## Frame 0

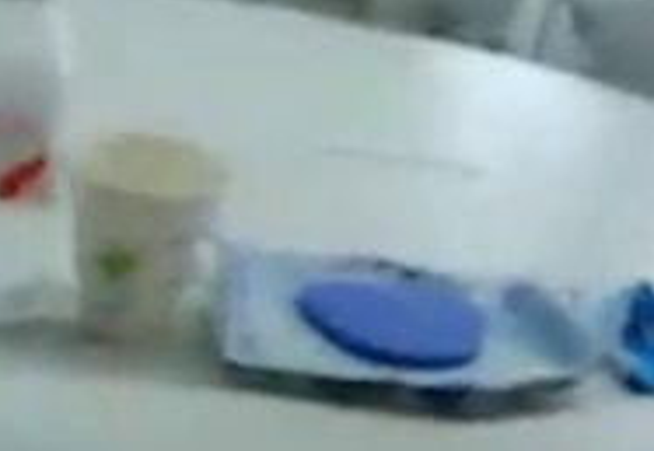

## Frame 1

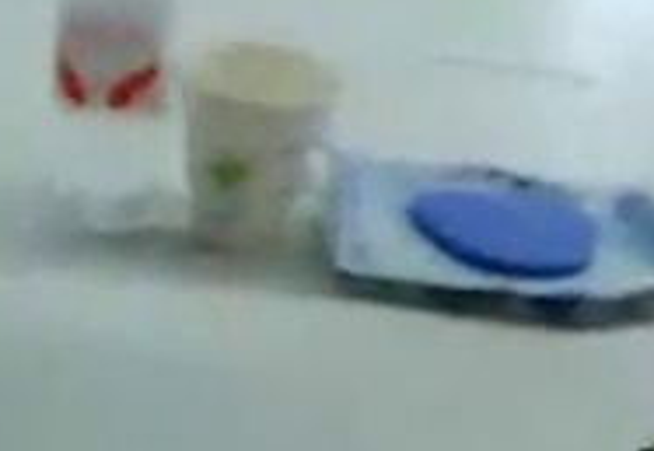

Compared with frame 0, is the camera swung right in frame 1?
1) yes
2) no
2

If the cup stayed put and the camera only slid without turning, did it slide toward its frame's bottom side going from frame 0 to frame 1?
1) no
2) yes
2

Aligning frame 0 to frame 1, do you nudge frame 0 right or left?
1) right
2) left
1

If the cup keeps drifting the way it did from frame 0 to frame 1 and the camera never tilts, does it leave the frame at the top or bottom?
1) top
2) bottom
1

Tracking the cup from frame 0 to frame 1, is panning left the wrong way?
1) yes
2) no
1

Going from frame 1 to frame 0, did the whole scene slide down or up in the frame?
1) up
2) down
2

